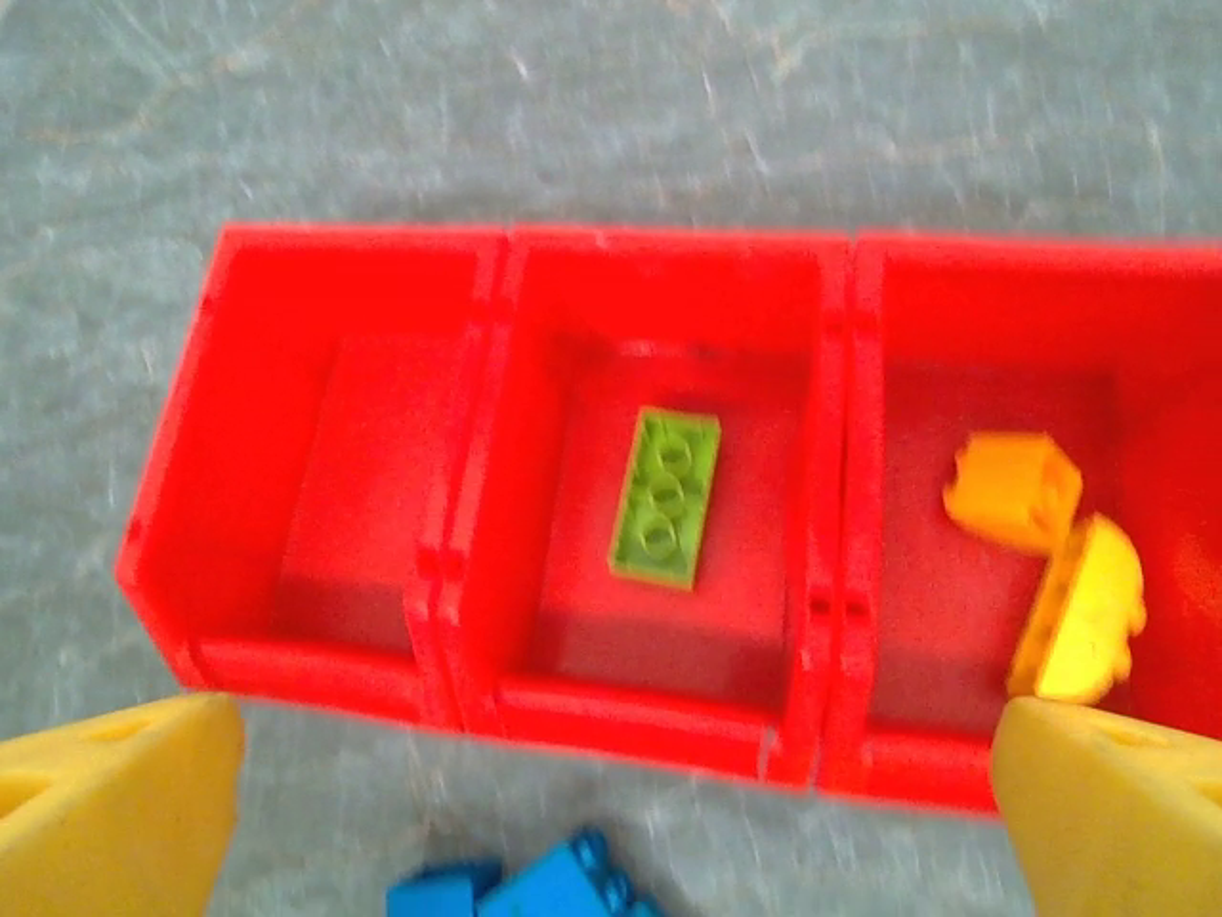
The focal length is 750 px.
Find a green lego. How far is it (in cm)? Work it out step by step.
Location: (669, 478)
Edges: (649, 580), (680, 413)
Span in pixels = sqrt((680 - 649)^2 + (580 - 413)^2) = 170 px
True span ≈ 6.6 cm
Distance = focal length * true span / span in pixels = 750 * 6.6 / 170 = 29.1 cm
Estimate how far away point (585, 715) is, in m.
0.247
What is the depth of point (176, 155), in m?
0.421
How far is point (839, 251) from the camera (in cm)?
24.5
